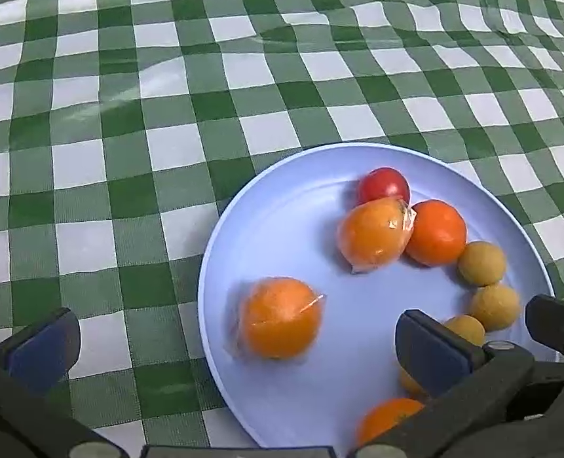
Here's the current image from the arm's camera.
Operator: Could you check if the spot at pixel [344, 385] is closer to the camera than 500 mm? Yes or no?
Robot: Yes.
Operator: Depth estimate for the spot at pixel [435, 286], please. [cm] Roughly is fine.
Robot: The spot at pixel [435, 286] sits about 27 cm away.
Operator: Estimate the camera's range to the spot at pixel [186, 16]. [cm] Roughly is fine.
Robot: 36 cm from the camera.
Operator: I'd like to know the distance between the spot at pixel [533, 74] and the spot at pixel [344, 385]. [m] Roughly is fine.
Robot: I'd say 0.33 m.
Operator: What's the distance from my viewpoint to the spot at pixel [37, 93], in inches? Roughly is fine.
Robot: The depth is 11 in.
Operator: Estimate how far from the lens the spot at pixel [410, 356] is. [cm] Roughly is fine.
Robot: 13 cm or so.
